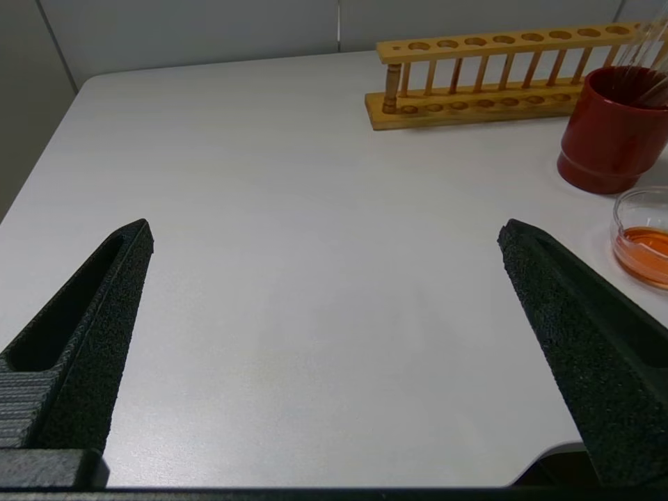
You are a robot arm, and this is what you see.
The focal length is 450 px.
Measured from the camera, the surface at (117, 158) is 47.4cm away.
The distance between the lens and the surface at (152, 260) is 37.3cm.
Measured in 3D, the distance from the surface at (452, 149) to the surface at (152, 260) is 31.6cm.
